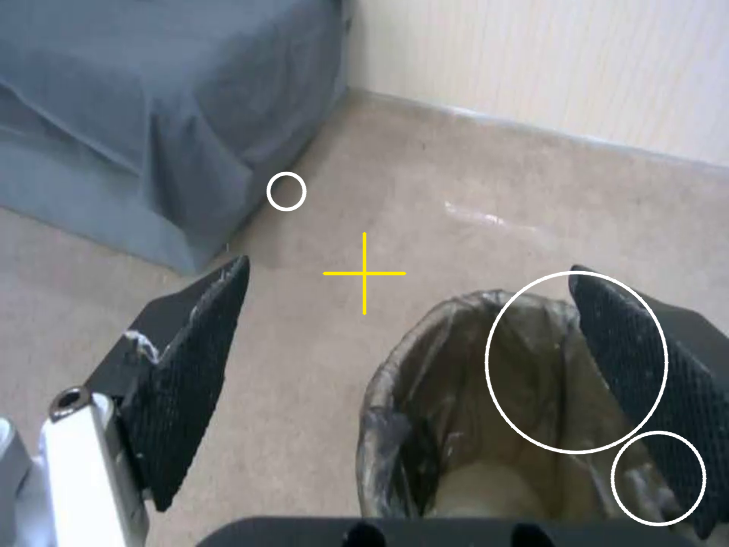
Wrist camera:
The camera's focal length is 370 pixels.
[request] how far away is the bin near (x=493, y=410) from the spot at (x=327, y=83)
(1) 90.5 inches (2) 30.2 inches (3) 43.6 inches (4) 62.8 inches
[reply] 2
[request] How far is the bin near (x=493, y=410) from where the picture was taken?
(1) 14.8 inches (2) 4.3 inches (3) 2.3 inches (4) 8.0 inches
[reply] 1
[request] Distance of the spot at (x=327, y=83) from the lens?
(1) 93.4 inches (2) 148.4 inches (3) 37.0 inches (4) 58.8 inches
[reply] 3
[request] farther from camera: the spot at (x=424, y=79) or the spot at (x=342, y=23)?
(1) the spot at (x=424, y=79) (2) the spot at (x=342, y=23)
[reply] 1
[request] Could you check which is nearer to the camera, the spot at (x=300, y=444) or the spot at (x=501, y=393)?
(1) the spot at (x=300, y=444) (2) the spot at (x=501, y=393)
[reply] 2
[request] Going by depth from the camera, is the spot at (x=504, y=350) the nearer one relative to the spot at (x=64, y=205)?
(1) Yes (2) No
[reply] 1
